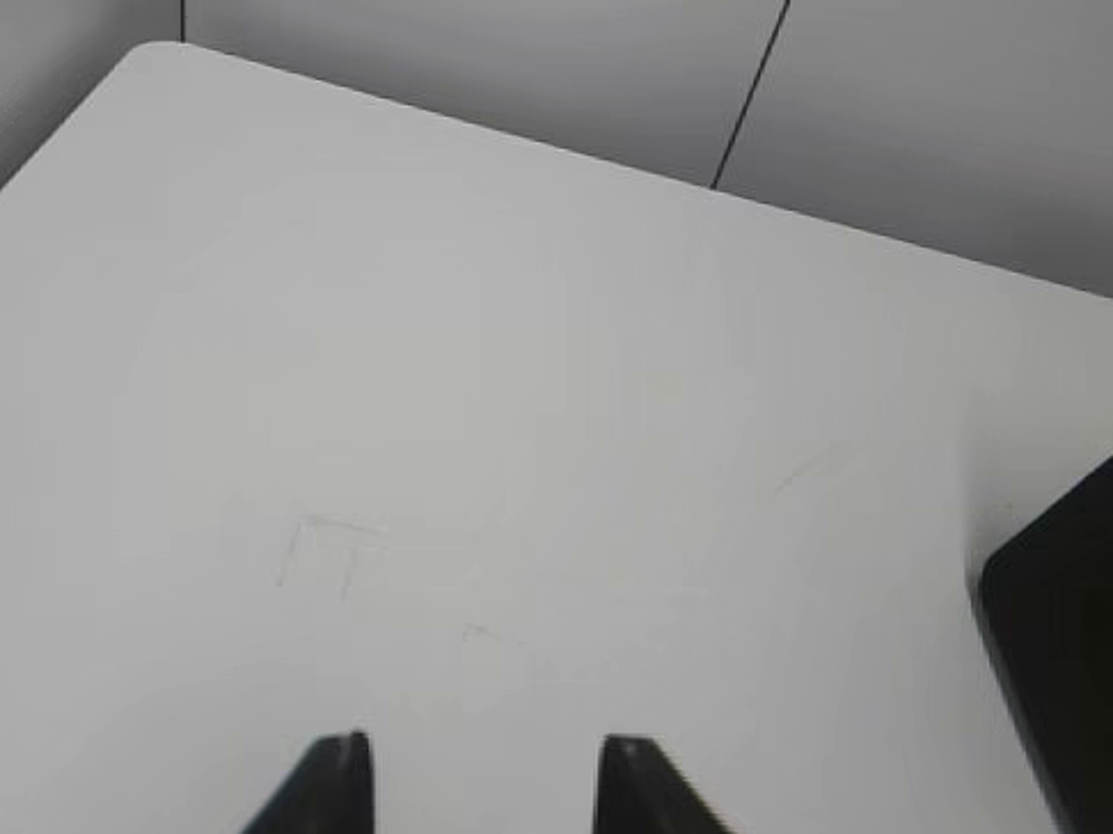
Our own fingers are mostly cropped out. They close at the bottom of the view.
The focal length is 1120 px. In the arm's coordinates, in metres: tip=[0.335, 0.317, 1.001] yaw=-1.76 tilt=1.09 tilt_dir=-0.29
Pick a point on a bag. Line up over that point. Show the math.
Bag: at (1104, 667)
Spot straight below the gripper: below the picture
Error right in the picture ≈ 0.280 m
Error up in the picture ≈ 0.188 m
Picture right, in the arm's axes = (cos(yaw), sin(yaw)) = (cos(-1.76), sin(-1.76)) = (-0.188, -0.982)
Picture up, in the arm's axes = (-sin(yaw), cos(yaw)) = (0.982, -0.188)
Move = error right × picture right + error up × picture up = 0.280 × (-0.188, -0.982) + 0.188 × (0.982, -0.188) = (0.132, -0.310) m
Goal = tip + move = (0.335, 0.317) + (0.132, -0.310) = (0.467, 0.007) m
Length of the move = √(0.132² + (-0.310)²) = 0.337 m
Lined up before moving (within 0.02 m)? 0.337 ≥ 0.02, so no
